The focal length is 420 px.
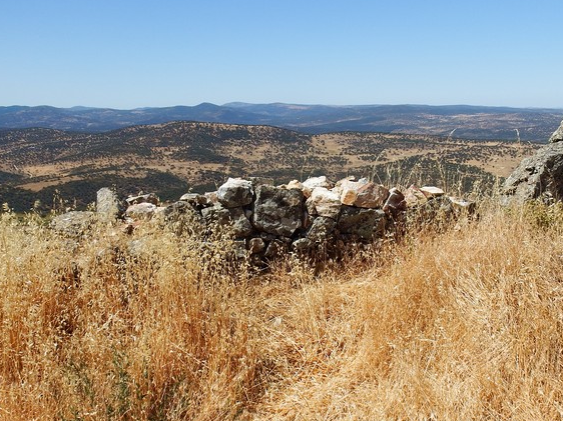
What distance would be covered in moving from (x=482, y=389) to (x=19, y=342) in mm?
3262

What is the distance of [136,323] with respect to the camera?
3.38 meters

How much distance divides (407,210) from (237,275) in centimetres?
259

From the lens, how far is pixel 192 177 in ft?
149

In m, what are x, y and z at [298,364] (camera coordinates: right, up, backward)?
(0.14, -1.30, -3.52)

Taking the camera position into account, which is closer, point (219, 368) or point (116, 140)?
point (219, 368)

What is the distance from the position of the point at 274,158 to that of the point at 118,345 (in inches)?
2017

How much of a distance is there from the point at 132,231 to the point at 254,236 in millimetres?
1493

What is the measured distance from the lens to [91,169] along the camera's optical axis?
50.6 metres

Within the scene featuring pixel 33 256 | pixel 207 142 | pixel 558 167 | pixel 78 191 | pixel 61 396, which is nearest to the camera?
pixel 61 396

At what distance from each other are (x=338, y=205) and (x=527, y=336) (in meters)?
2.93

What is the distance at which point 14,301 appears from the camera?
3303 mm

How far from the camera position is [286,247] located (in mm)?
5366

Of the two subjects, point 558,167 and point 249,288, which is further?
point 558,167

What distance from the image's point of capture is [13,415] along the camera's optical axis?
2.56m

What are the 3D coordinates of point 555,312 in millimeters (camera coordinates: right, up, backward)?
(1968, -734, -2937)

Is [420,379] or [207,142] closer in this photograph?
[420,379]

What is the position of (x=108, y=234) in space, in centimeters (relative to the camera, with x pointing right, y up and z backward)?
(-178, -25, -440)

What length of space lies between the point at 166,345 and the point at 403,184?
4486 millimetres

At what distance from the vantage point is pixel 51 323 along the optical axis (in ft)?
11.2

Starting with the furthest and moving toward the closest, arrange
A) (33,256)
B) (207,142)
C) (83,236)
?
(207,142) → (83,236) → (33,256)

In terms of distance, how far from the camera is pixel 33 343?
9.97 feet

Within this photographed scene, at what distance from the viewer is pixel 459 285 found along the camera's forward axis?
11.6ft
